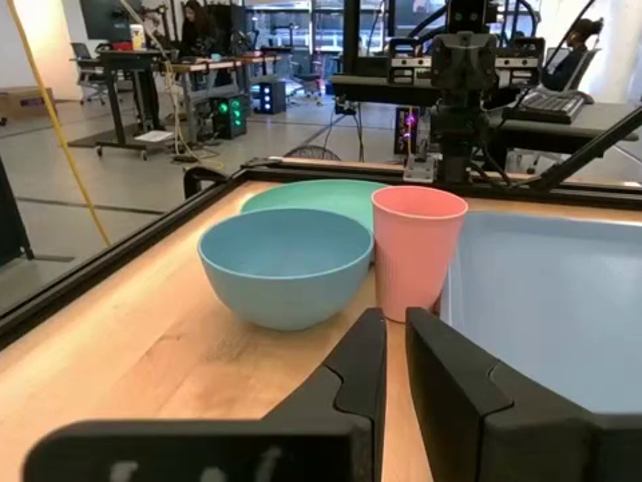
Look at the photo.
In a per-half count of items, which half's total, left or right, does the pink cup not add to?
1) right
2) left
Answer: 2) left
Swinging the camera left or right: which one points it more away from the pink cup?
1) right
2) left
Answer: 2) left
